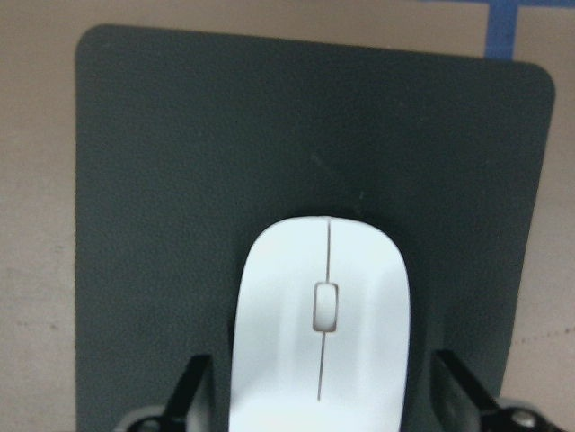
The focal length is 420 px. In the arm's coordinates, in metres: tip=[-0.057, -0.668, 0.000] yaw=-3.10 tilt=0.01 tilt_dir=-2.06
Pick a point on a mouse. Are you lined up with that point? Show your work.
Mouse: at (322, 328)
Spot straight below the gripper: (320, 366)
Error right in the image ≈ 0.000 m
Error up in the image ≈ 0.022 m
Image right, in the arm's axes = (cos(yaw), sin(yaw)) = (cos(-3.10), sin(-3.10)) = (-0.999, -0.042)
Image up, in the arm's axes = (-sin(yaw), cos(yaw)) = (0.042, -0.999)
Move = error right × image right + error up × image up = 0.000 × (-0.999, -0.042) + 0.022 × (0.042, -0.999) = (0.001, -0.022) m
Target = tip + move = (-0.057, -0.668) + (0.001, -0.022) = (-0.056, -0.690) m
Distance to move = √(0.001² + (-0.022)²) = 0.022 m
Lined up (within 0.02 m)? 0.022 ≥ 0.02, so no
